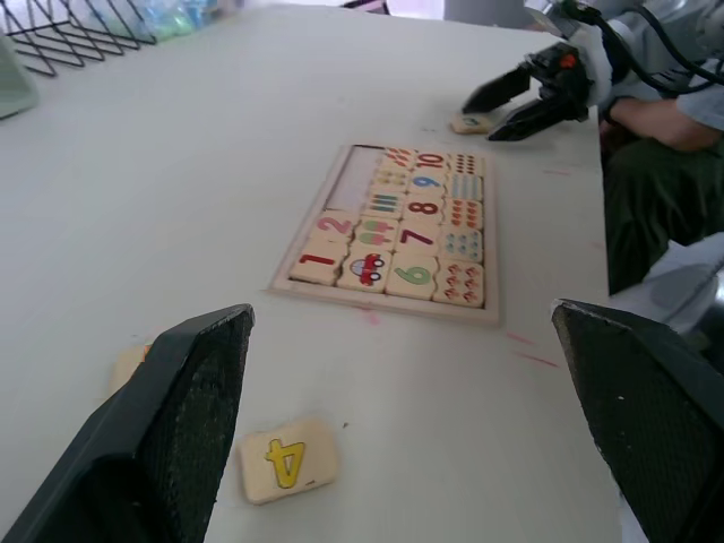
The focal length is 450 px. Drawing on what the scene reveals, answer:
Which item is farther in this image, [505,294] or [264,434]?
[505,294]

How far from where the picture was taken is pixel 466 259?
27.4 cm

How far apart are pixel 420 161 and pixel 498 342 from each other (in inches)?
7.44

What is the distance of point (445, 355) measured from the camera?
22.3cm

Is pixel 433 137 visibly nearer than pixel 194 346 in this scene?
No

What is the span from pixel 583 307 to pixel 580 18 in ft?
1.225

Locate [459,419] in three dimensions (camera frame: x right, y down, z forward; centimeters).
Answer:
(4.3, 6.6, 19.6)

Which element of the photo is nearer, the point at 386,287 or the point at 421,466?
the point at 421,466

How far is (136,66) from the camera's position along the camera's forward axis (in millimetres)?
536

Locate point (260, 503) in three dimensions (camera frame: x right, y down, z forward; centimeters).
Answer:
(-3.8, 8.7, 16.5)

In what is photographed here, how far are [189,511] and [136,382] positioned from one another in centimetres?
2.1

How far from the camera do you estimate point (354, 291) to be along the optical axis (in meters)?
0.252

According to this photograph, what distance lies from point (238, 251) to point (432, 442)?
0.162 meters

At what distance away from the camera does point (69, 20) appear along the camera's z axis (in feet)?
2.135

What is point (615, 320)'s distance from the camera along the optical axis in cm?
8.0

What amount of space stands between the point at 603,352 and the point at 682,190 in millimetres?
942

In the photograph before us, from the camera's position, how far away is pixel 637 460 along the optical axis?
72 millimetres

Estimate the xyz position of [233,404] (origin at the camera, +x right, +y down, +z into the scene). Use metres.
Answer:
(-0.025, 0.026, 0.087)

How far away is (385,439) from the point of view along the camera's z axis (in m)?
0.188

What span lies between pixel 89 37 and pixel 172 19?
0.375 ft

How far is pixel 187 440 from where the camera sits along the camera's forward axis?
65 mm

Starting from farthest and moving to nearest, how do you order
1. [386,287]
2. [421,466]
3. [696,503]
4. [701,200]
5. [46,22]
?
[701,200] > [46,22] > [386,287] > [421,466] > [696,503]

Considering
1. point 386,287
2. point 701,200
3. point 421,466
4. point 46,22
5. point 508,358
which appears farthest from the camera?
point 701,200
